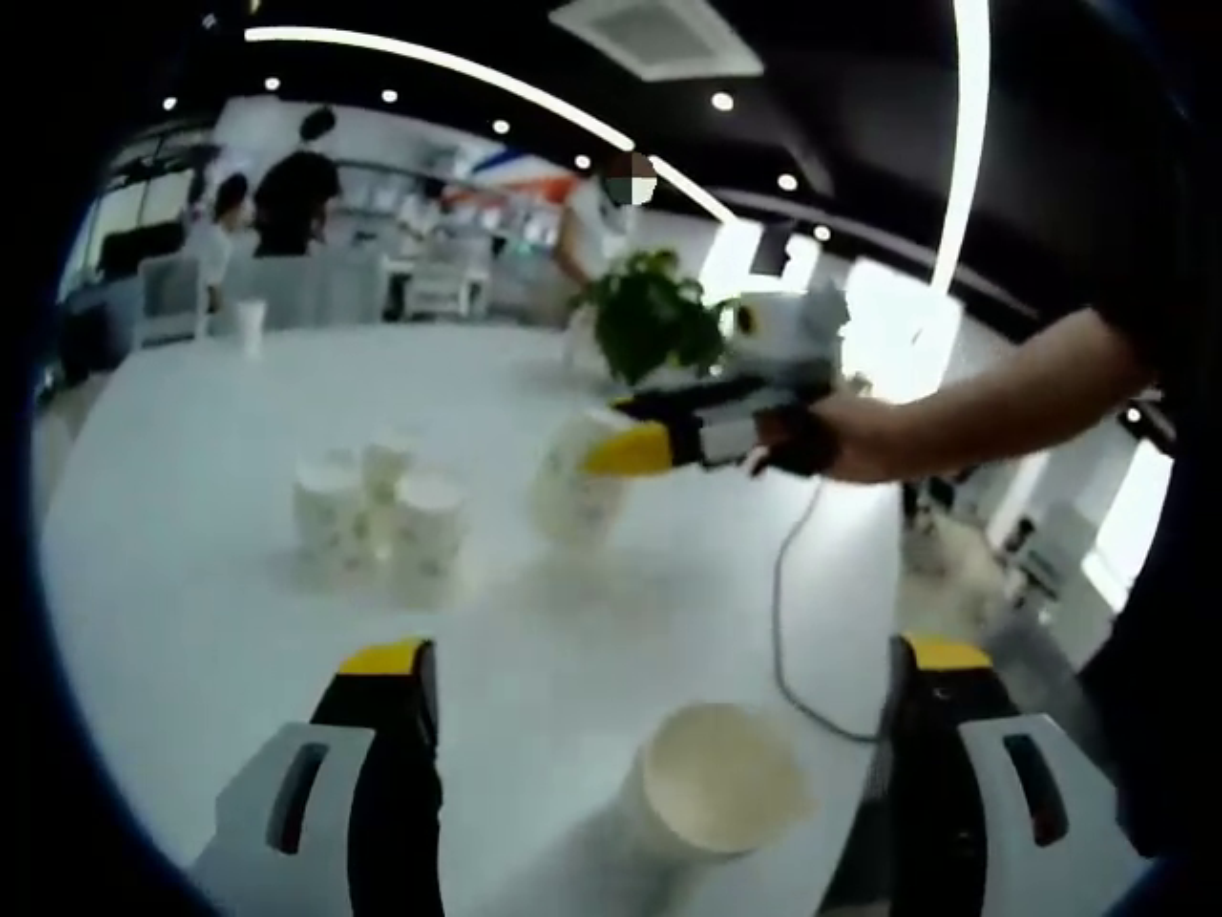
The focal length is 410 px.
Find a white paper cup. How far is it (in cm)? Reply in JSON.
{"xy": [575, 505], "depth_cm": 24.6}
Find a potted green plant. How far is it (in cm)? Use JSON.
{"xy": [655, 323], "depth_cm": 69.3}
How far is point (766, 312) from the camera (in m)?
0.239
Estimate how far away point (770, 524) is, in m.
0.547
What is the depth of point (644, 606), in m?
0.332
